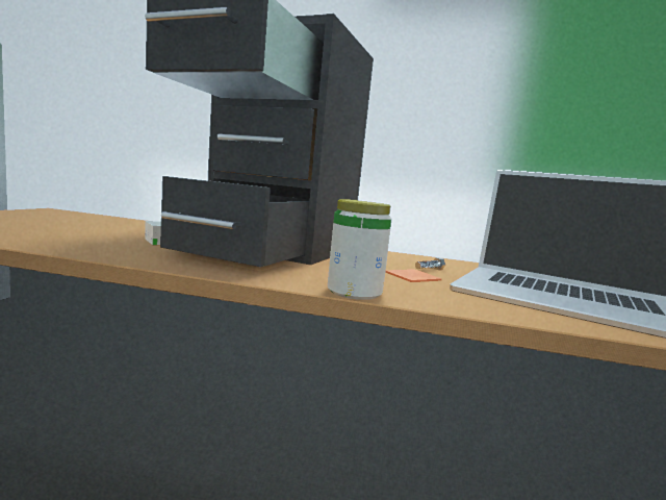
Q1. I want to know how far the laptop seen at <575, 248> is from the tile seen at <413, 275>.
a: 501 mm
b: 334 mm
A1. b: 334 mm

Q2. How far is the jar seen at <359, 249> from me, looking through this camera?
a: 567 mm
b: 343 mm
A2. a: 567 mm

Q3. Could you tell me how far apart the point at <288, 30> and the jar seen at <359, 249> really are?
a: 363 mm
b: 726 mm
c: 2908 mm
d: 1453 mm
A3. a: 363 mm

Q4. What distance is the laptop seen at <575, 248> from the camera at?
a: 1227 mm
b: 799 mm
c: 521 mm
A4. b: 799 mm

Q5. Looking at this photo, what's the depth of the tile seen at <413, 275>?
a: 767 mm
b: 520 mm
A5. a: 767 mm

